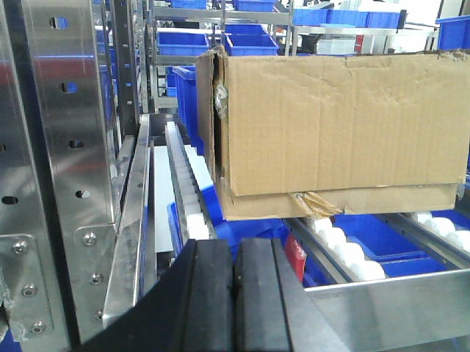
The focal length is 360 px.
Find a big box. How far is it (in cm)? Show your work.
Pixel: (338, 121)
Edges: (333, 57), (333, 213)
Apparent span = 213 − 57 = 156 px
Actual span ≈ 18.2 cm
Depth = focal length × actual span ÷ apparent span = 360 × 18.2 ÷ 156 = 42.0 cm
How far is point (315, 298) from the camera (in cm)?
28.2
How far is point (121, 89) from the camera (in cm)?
91.1
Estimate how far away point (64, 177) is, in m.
0.315
